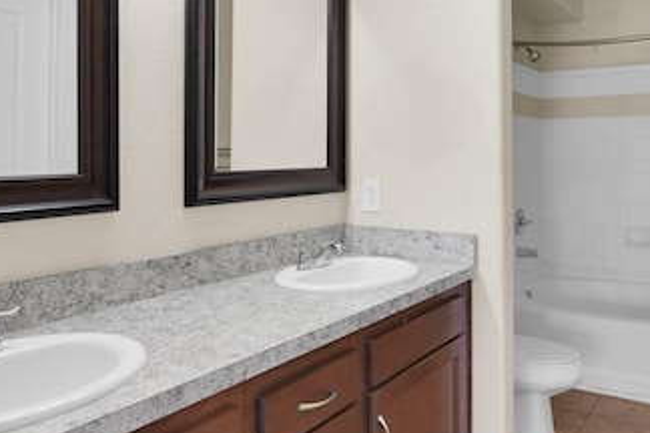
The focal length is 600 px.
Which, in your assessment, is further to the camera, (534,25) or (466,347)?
(534,25)

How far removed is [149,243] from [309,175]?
63cm

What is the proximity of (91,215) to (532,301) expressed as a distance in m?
2.65

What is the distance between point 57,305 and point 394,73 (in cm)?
126

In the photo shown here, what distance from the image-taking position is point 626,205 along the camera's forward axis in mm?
3650

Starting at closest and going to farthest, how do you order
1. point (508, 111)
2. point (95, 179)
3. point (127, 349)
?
point (127, 349)
point (95, 179)
point (508, 111)

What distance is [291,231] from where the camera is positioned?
2.05m

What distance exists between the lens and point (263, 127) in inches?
75.7

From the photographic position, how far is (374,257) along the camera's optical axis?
2.08 m

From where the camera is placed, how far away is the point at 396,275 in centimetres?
187

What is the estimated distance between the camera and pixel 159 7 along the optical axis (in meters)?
1.60

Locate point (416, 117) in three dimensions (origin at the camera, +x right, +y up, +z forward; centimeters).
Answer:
(32, 35, 202)

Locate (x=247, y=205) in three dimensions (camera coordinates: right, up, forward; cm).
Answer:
(-23, 4, 190)

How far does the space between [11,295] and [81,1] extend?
2.20 ft

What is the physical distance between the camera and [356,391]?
1485 millimetres

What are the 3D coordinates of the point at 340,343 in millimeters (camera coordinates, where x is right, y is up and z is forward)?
(42, -289, 1428)

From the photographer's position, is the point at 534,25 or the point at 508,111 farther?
the point at 534,25

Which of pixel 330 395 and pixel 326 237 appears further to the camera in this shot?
pixel 326 237

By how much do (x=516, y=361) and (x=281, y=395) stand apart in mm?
1505

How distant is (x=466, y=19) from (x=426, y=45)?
0.55ft

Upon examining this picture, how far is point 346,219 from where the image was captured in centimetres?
224

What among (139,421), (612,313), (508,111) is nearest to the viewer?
(139,421)

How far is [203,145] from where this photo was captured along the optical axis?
1.72 m
